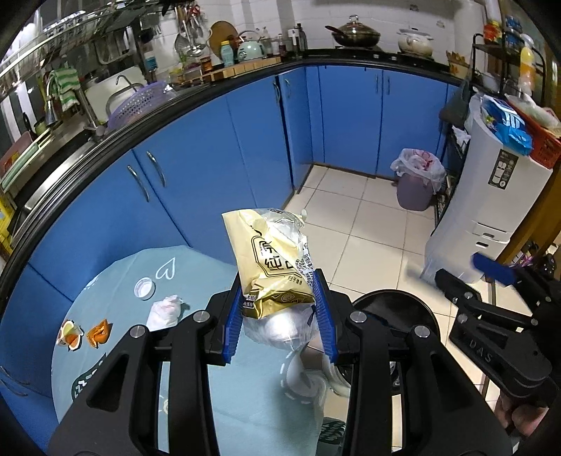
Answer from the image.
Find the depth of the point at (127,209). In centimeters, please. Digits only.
43.2

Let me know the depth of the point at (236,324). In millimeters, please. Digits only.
82

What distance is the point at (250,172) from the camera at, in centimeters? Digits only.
87.0

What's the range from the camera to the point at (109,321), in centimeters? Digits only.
26.8

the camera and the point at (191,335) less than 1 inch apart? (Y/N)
N.

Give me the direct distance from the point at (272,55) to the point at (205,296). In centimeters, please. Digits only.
155.8

